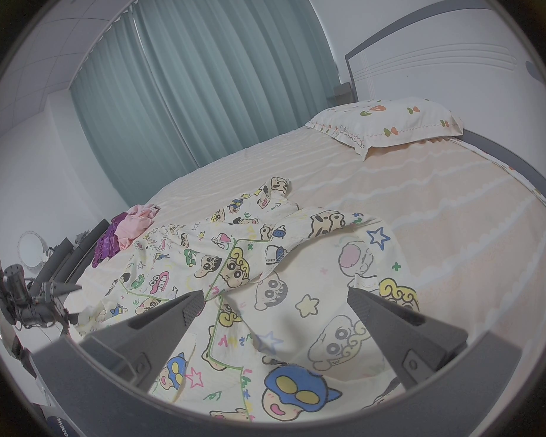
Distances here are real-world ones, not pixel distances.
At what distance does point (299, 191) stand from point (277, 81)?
4.554 feet

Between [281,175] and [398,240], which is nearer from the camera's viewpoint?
[398,240]

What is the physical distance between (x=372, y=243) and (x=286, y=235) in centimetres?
9.6

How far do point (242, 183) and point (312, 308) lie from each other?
0.418 m

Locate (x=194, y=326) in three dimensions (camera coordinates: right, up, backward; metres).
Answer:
(-0.092, -0.126, -0.143)

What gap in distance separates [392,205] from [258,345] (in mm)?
241

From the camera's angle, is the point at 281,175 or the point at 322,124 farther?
the point at 322,124

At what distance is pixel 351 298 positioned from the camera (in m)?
0.087

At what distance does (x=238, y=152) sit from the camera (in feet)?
3.686

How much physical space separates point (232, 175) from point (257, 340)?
577 millimetres

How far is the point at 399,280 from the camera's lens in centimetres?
9.7

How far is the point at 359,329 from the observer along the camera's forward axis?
0.293ft

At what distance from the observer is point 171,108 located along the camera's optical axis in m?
1.159

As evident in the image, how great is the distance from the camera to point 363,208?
0.203m

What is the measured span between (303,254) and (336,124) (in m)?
0.550

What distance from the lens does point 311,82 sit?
3.553 ft

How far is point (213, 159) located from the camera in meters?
1.519

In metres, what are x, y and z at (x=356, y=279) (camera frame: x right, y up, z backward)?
(0.073, -0.053, -0.118)

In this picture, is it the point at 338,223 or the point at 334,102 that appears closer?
the point at 338,223

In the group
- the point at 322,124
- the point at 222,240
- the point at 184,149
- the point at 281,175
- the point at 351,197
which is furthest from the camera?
the point at 184,149

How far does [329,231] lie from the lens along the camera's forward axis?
0.523ft

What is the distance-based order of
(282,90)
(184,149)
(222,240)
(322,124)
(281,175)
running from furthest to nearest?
(184,149)
(282,90)
(322,124)
(281,175)
(222,240)

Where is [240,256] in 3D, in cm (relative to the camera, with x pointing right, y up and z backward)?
(-3.9, -4.7, -18.3)
